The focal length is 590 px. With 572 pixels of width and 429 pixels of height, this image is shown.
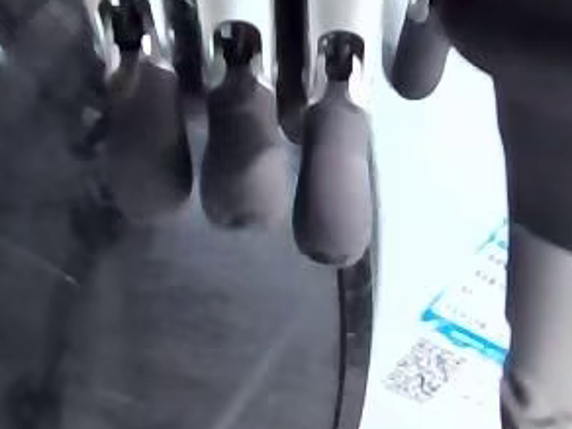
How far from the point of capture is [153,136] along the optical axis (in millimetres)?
99

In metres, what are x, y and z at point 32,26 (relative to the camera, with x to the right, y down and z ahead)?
(-0.051, -0.037, 0.117)

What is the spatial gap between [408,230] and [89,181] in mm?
92

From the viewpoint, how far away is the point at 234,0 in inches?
3.66

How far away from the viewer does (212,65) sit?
0.333 ft

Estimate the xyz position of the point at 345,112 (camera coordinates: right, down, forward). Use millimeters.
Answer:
(11, -18, 105)

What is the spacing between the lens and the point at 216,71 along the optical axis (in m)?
0.102

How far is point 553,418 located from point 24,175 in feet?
0.370

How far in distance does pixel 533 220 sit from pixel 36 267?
107 millimetres

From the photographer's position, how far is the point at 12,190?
128 millimetres

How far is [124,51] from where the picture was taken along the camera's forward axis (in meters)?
0.095

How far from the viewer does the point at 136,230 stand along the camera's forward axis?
14.1 cm

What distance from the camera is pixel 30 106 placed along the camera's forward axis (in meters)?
0.125

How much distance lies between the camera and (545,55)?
0.211ft

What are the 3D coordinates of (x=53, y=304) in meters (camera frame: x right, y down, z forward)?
(-0.056, 0.022, 0.143)
